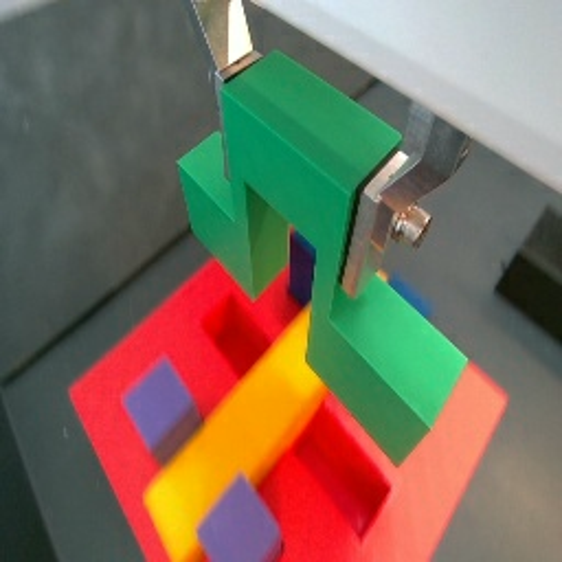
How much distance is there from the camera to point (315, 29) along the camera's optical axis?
0.077 metres

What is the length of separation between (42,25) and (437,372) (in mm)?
392

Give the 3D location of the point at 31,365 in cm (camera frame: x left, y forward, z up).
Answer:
(23.2, 32.6, -5.9)

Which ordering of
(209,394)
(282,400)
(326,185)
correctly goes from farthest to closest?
1. (209,394)
2. (282,400)
3. (326,185)

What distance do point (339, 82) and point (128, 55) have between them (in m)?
0.286

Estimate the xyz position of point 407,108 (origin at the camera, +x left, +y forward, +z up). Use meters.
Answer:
(-0.196, 0.505, 0.194)

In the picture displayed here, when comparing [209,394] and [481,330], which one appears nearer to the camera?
[209,394]

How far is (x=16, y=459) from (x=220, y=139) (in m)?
0.259

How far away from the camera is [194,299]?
0.290 metres

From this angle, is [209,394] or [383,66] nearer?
[383,66]

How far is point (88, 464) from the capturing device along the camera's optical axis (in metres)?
0.283

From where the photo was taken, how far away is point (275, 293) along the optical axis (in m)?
0.292

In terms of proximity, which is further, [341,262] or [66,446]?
[66,446]

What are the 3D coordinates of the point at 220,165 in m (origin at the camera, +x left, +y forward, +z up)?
(0.031, 0.201, 0.052)

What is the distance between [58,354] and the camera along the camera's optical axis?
13.01 inches

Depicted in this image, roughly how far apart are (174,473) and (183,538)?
27 millimetres

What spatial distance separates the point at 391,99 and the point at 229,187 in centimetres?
41.8

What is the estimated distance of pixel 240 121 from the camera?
134mm

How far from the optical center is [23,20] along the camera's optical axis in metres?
0.309

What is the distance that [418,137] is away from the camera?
93mm

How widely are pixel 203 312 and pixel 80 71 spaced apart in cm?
22.4

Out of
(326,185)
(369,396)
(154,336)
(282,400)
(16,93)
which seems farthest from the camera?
(16,93)

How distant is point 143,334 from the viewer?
27.5 cm
